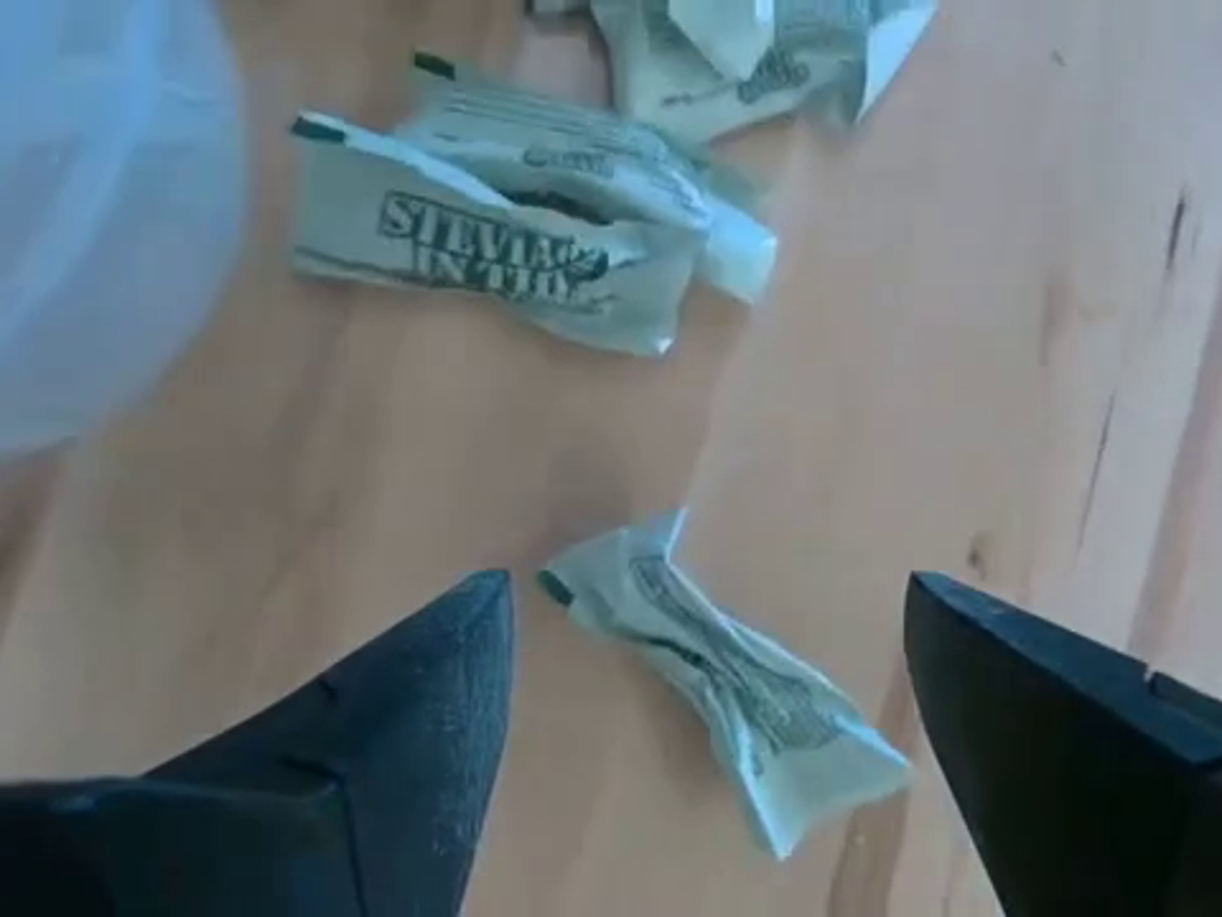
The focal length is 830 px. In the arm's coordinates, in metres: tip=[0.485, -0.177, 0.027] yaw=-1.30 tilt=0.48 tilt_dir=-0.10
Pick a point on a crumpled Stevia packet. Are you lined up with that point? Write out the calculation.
Crumpled Stevia packet: at (724, 676)
Where the gripper would land: (684, 589)
Error right in the picture ≈ 0.008 m
Error up in the picture ≈ -0.014 m
Picture right, in the arm's axes = (cos(yaw), sin(yaw)) = (cos(-1.30), sin(-1.30)) = (0.267, -0.964)
Picture up, in the arm's axes = (-sin(yaw), cos(yaw)) = (0.964, 0.267)
Move = error right × picture right + error up × picture up = 0.008 × (0.267, -0.964) + (-0.014) × (0.964, 0.267) = (-0.011, -0.011) m
New position = tip + move = (0.485, -0.177) + (-0.011, -0.011) = (0.474, -0.188) m
Distance to move = √((-0.011)² + (-0.011)²) = 0.016 m
Lined up (within 0.02 m)? 0.016 < 0.02, so yes
